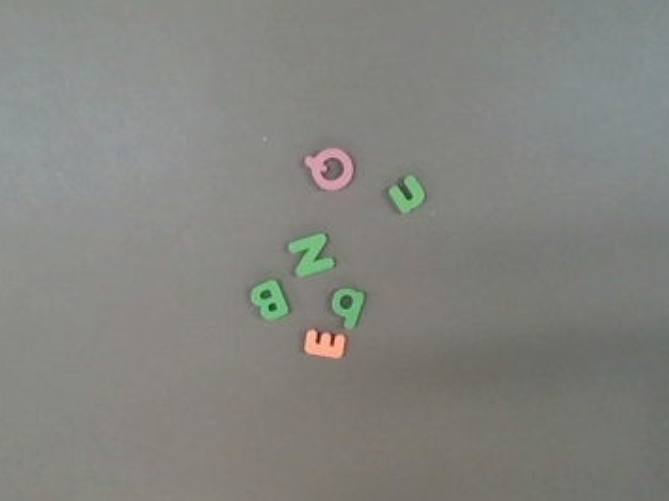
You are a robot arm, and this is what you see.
Q: Estimate depth: the point at x=446, y=211. (Unit: inches) Round it.
A: about 24 in
Q: Range to the point at x=166, y=406 (inches)? Round it.
A: about 24 in
Q: Distance from the point at x=446, y=211 to the point at x=166, y=406 (inches)? Round it.
A: about 11 in
